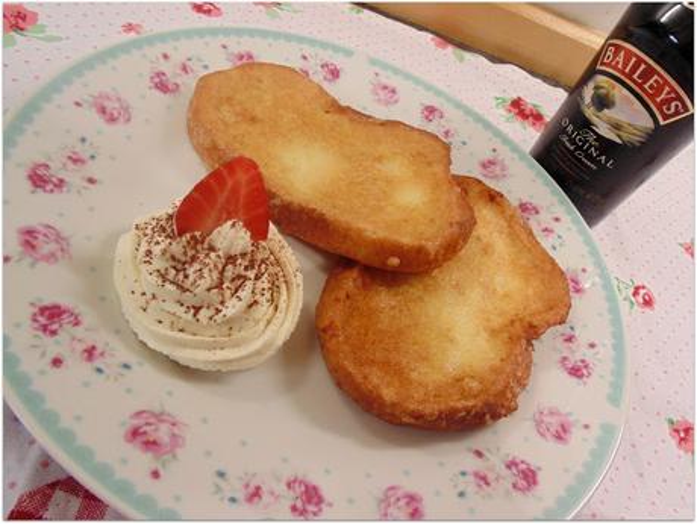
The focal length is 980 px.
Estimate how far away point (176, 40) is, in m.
0.423
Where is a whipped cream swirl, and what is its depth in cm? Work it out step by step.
Location: (208, 291)
Opposite edges: (115, 267), (297, 315)
Span in the image = √((297 - 115)² + (315 - 267)²) = 188 px
True span ≈ 6.5 cm
Distance = focal length · true span / span in the image = 980 · 6.5 / 188 = 33.9 cm
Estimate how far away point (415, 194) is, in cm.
39.7
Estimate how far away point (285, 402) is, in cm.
34.2
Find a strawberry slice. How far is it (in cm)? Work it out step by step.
Location: (226, 200)
Opposite edges: (175, 218), (264, 188)
Span in the image = √((264 - 175)² + (218 - 188)²) = 94 px
True span ≈ 3.3 cm
Distance = focal length · true span / span in the image = 980 · 3.3 / 94 = 34.4 cm
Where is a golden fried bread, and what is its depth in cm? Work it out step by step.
Location: (334, 167)
Opposite edges: (197, 85), (464, 243)
Span in the image = √((464 - 197)² + (243 - 85)²) = 310 px
True span ≈ 12.6 cm
Distance = focal length · true span / span in the image = 980 · 12.6 / 310 = 39.8 cm
